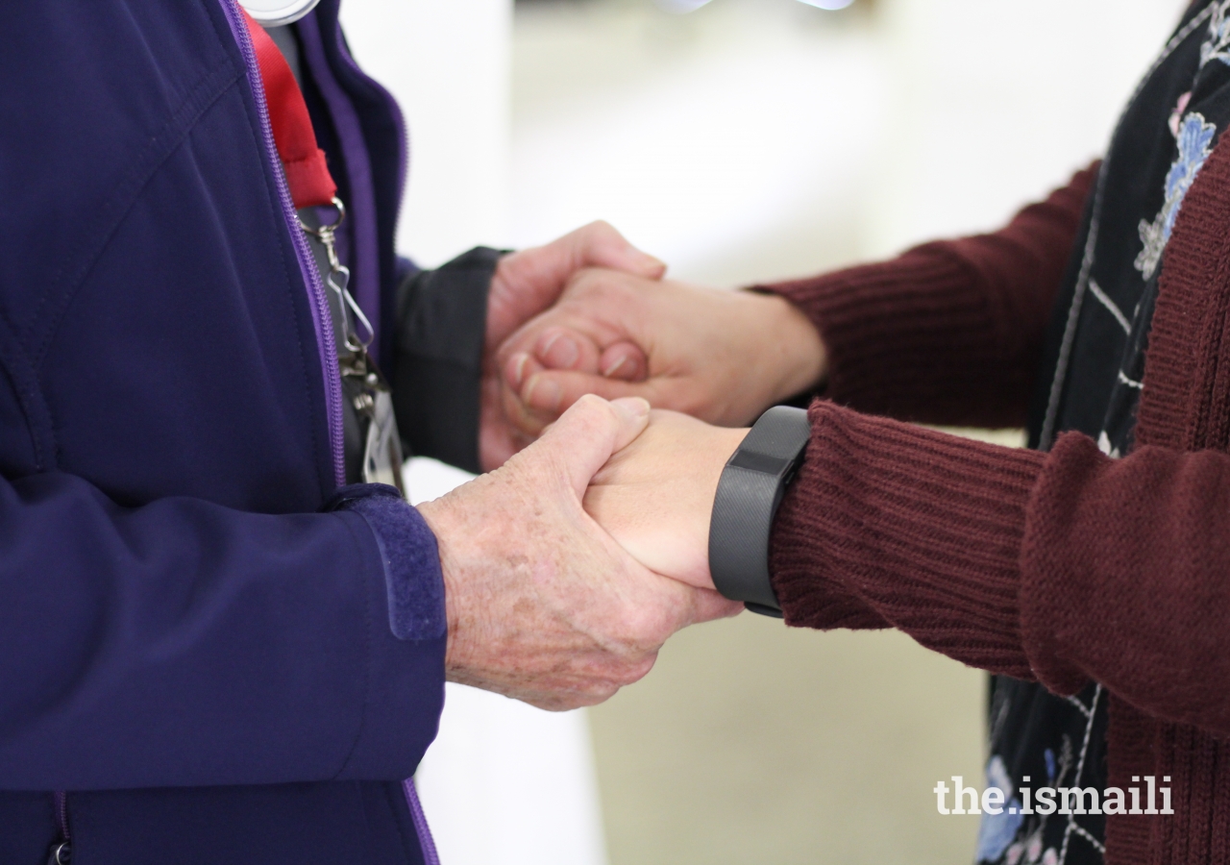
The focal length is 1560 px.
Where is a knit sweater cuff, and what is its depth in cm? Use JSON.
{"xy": [908, 536], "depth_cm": 50.5}
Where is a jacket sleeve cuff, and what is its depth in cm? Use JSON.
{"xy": [395, 631], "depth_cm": 48.1}
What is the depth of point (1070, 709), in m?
0.59
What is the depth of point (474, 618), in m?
0.51
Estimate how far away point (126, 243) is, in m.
0.48
